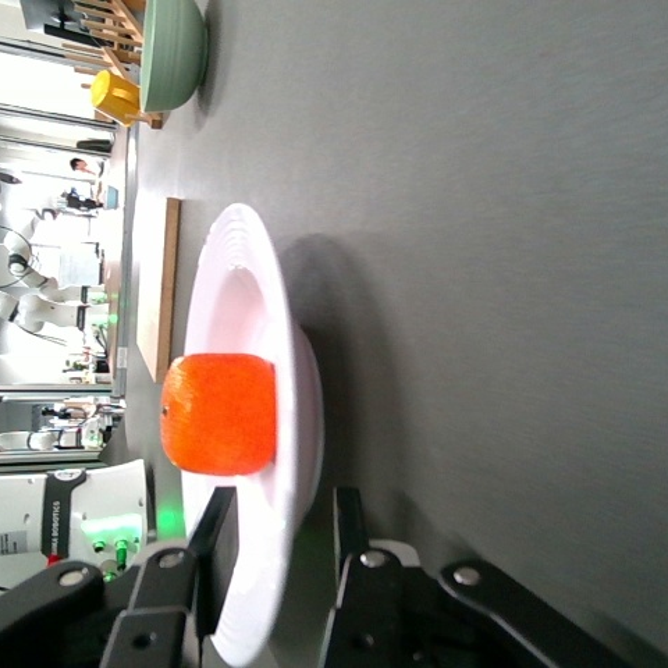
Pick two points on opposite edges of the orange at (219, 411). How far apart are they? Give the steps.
Actual size ~ 6.1 cm
Endpoints: (219, 354), (219, 475)
Apparent size = 475 - 354 = 121 px
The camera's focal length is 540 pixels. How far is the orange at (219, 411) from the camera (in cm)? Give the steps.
Distance from the camera = focal length * actual size / apparent size = 540 * 6.1 / 121 = 27.2 cm
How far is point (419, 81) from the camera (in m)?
0.18
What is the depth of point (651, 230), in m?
0.10
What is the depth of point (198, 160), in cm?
55.9
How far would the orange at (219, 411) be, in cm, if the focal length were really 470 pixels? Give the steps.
Distance from the camera = focal length * actual size / apparent size = 470 * 6.1 / 121 = 23.7 cm
